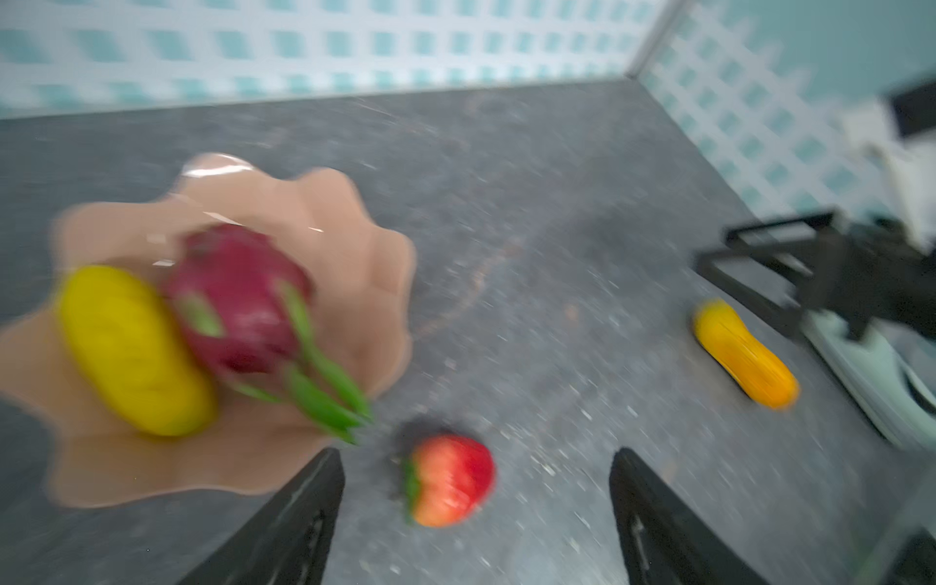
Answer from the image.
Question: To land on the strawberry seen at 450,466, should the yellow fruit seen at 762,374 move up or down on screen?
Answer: down

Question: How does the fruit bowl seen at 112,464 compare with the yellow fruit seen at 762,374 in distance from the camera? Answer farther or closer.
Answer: closer

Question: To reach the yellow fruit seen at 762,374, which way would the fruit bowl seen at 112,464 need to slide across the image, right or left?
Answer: right

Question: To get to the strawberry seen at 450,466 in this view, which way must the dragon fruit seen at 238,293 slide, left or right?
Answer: right

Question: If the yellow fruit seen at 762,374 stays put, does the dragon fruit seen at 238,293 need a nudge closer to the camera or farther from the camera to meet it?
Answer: farther

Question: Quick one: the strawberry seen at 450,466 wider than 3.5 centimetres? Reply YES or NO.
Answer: YES

